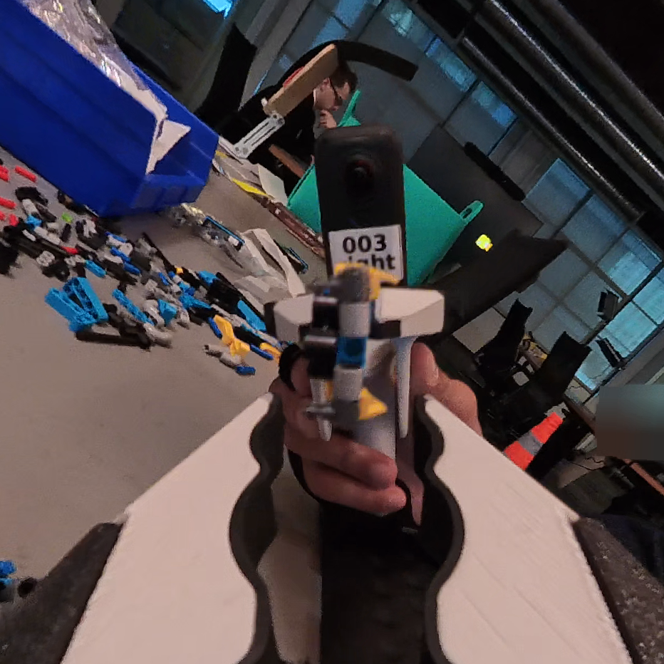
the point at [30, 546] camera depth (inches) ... 7.9
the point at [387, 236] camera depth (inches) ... 12.9
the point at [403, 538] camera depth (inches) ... 13.4
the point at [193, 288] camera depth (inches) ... 21.5
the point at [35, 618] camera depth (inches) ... 2.8
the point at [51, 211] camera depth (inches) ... 19.2
